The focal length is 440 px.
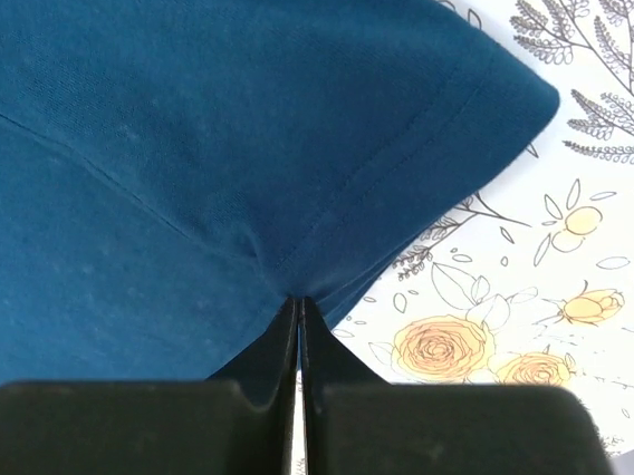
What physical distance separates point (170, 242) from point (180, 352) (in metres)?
0.06

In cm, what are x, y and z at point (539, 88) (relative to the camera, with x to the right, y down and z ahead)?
(5.4, -3.6, 10.8)

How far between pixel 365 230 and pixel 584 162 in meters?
0.07

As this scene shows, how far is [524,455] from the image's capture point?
0.03 m

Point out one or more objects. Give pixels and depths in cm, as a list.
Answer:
- shirt (170, 123): 12.3 cm

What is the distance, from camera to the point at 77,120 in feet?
0.40

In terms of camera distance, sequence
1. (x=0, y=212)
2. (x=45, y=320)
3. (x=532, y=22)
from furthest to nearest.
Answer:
(x=45, y=320)
(x=0, y=212)
(x=532, y=22)

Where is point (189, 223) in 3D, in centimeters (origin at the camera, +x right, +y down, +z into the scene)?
(-4.1, -0.4, 14.1)

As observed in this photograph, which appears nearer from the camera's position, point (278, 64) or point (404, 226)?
point (278, 64)

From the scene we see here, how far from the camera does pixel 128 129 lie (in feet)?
0.41

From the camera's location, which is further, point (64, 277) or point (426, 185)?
point (64, 277)

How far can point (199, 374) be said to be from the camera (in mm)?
197

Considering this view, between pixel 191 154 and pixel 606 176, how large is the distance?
0.12 metres

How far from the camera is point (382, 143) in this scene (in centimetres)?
12.0

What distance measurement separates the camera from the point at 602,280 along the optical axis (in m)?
0.15

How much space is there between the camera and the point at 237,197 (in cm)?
13.4

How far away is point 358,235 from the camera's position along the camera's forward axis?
13.5cm

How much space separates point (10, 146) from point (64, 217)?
0.03 m
